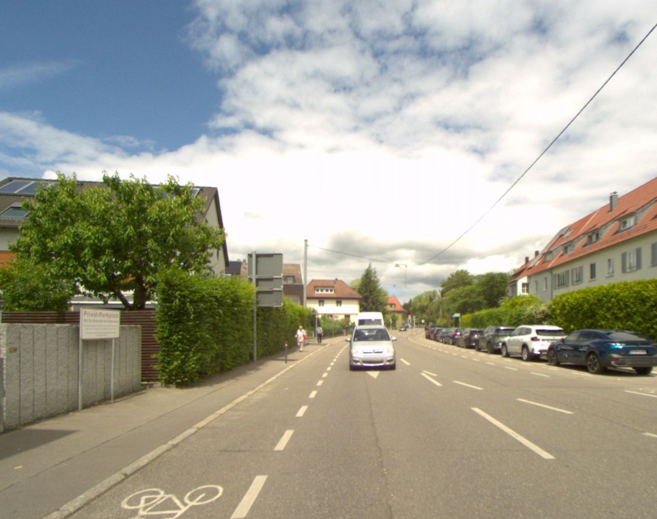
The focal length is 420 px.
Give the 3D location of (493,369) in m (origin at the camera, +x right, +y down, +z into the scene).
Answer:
(6.27, 4.17, 15.00)

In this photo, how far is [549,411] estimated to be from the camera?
740 cm

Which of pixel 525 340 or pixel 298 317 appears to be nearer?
pixel 525 340

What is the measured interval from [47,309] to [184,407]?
39.1ft

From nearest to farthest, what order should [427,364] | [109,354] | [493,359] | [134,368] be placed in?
[109,354], [134,368], [427,364], [493,359]

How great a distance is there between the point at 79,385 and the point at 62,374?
1.26 ft

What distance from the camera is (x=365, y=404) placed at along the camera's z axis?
343 inches

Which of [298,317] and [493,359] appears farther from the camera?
[298,317]

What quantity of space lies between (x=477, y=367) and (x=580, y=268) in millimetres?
27721

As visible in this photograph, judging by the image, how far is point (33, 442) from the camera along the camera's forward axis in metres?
6.21

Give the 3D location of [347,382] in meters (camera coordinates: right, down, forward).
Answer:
(0.58, 3.65, 11.99)

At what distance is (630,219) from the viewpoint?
1236 inches

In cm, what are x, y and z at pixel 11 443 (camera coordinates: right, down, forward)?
(-461, 271, 613)

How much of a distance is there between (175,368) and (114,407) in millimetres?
1707

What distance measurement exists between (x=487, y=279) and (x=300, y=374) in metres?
39.1

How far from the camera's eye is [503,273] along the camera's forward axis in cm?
4781

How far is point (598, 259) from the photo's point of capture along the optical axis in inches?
1353

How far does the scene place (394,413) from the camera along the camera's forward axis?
7687 millimetres

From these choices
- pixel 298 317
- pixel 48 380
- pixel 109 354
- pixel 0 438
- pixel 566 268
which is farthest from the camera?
pixel 566 268

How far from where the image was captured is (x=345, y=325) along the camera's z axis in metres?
74.0

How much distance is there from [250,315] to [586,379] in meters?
12.0

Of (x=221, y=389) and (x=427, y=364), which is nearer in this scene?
(x=221, y=389)

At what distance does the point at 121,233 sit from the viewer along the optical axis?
1198 centimetres
